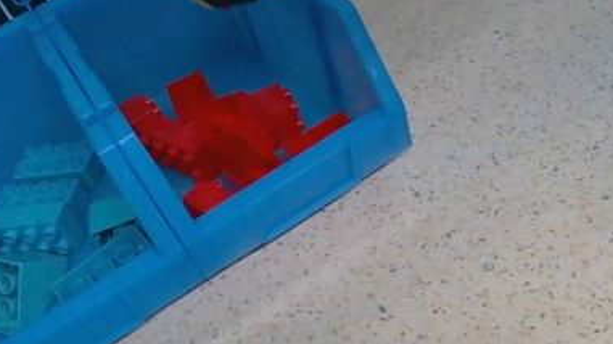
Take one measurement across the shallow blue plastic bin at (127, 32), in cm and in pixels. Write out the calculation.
Physical size ≈ 14.8 cm
Edge pixels: (121, 144), (352, 6)
Size in pixels = √((352 − 121)² + (144 − 6)²) = 269 px
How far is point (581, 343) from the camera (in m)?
0.310
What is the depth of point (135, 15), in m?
0.483
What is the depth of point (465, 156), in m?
0.409
